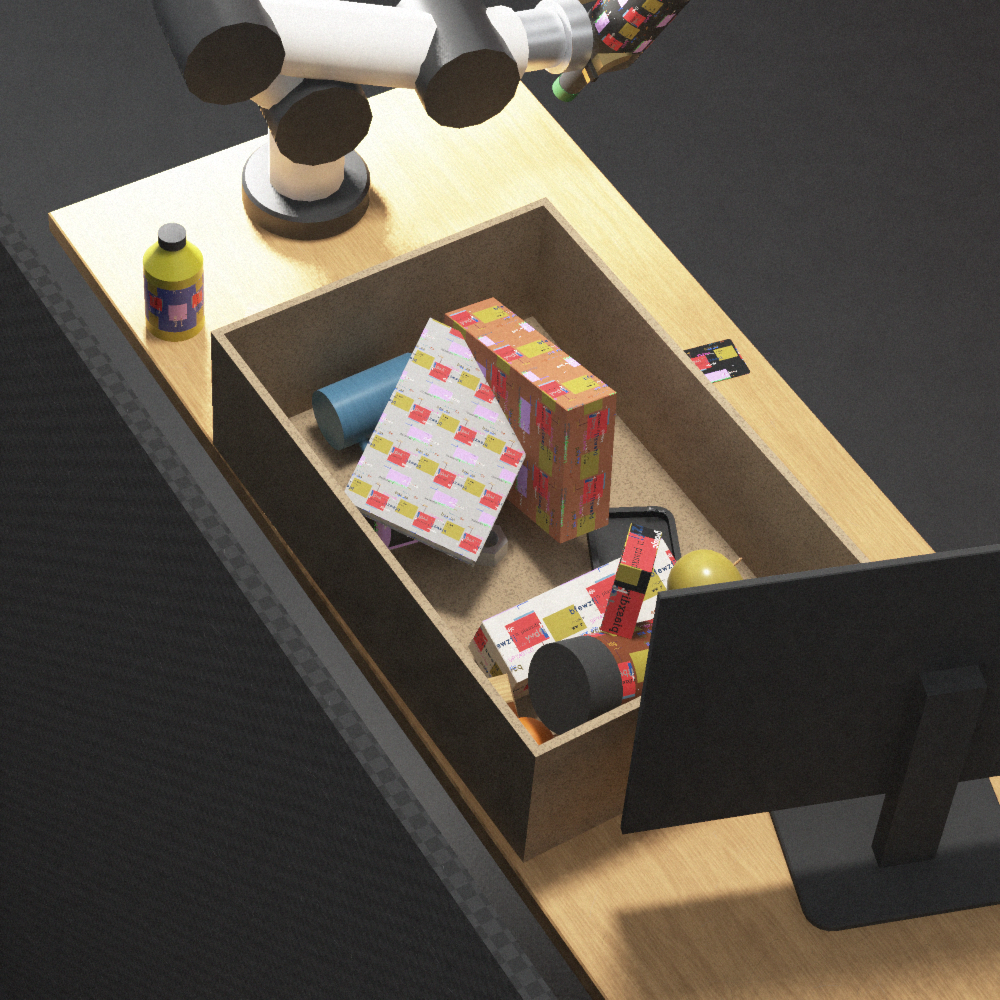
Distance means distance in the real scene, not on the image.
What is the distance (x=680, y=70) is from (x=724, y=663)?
8.238 ft

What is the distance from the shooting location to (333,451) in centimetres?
309.3

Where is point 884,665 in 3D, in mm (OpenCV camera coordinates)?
(334, 144, 2579)

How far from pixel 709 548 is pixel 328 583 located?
0.40m

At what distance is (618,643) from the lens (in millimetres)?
2768

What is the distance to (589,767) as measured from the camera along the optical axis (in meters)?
2.72

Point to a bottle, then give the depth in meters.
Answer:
(620,35), 3.275 meters

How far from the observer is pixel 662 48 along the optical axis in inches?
193.61

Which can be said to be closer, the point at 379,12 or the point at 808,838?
the point at 808,838

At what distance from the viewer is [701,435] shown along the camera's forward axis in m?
3.00

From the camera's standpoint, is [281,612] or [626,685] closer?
[281,612]

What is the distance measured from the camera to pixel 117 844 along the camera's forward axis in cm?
286.4

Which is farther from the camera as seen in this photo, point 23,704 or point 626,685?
point 23,704

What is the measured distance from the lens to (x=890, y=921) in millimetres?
2757

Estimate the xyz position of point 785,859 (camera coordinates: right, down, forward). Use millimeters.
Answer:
(269, 338, 2795)

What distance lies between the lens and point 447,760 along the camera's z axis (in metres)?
2.85

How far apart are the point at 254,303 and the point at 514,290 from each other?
0.917 feet

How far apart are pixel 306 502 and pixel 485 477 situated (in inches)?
7.03
